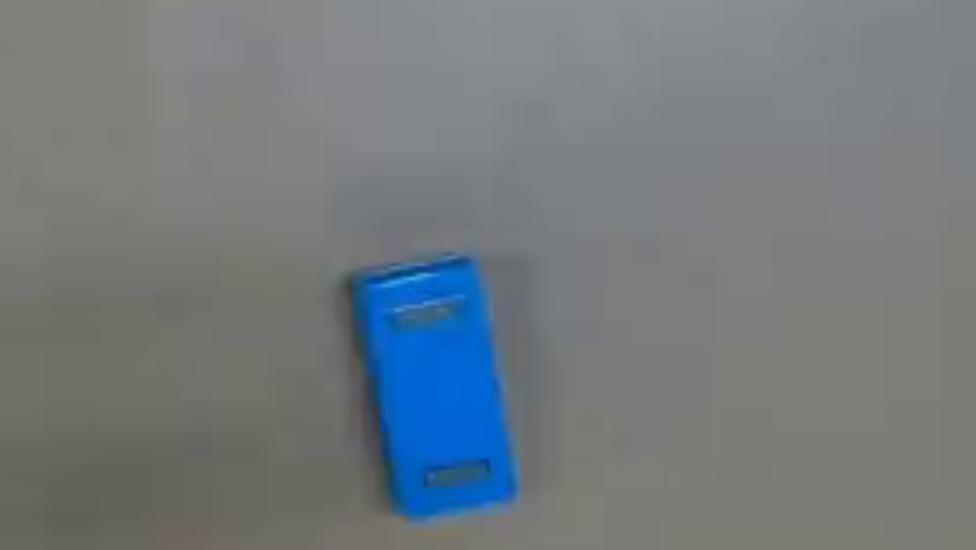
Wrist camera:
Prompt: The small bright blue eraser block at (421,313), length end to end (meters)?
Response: 0.109 m

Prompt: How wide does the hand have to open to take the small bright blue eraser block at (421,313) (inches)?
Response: 2.1 in

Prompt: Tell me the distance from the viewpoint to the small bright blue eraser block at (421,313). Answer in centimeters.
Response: 58.0 cm

